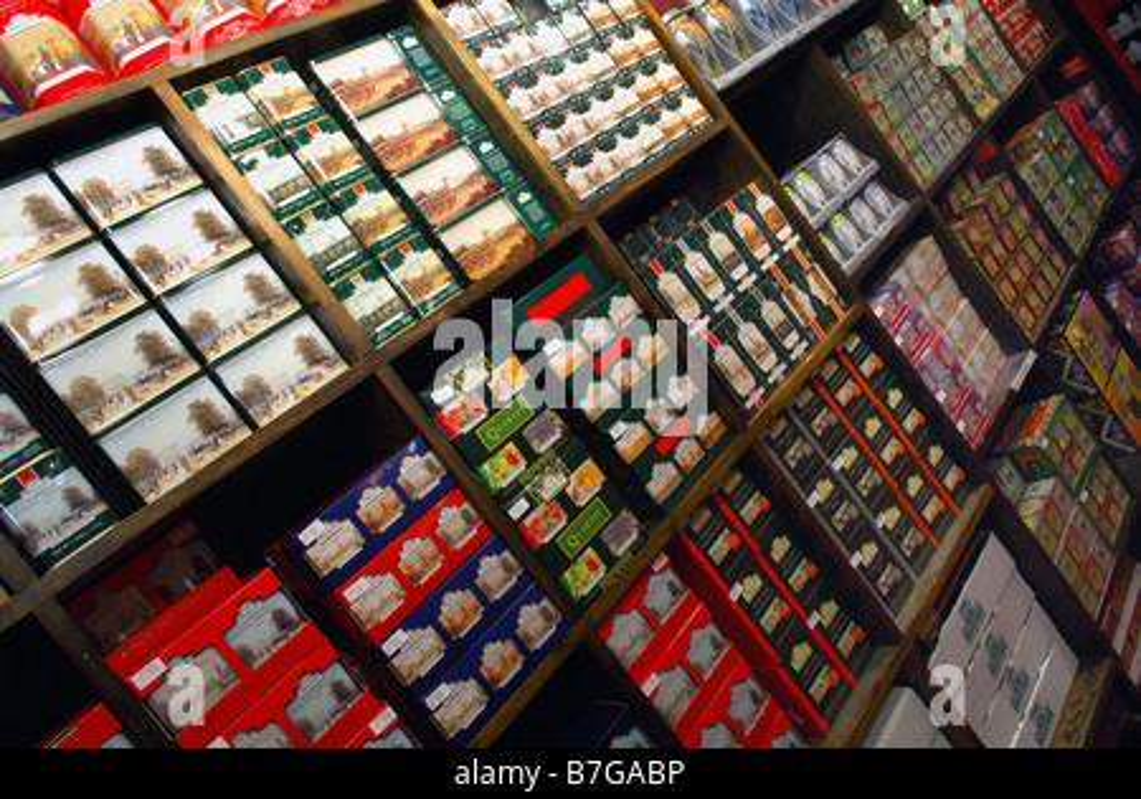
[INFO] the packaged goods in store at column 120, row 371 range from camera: 1.12 metres.
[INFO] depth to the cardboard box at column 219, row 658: 1.10 metres.
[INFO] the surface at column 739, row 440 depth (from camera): 1.58 metres.
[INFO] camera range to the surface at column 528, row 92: 1.52 metres.
